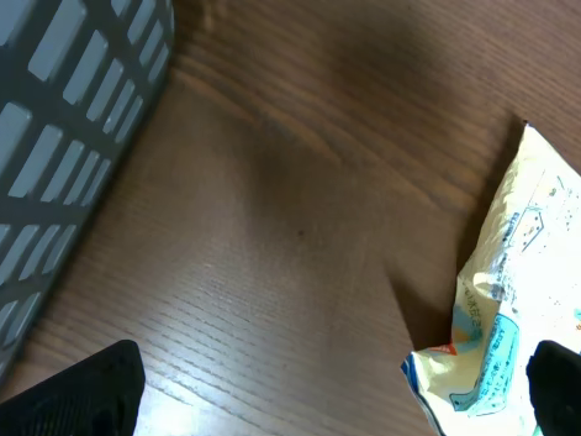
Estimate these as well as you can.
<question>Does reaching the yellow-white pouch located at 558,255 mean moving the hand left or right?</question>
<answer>Should be right.</answer>
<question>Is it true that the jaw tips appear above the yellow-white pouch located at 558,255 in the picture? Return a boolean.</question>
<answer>False.</answer>
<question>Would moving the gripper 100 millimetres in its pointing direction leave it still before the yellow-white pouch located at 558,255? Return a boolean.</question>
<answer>true</answer>
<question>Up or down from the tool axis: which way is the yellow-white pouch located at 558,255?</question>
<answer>You'd move down.</answer>
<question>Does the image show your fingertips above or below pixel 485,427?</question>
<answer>In the image, the fingertips are above pixel 485,427.</answer>
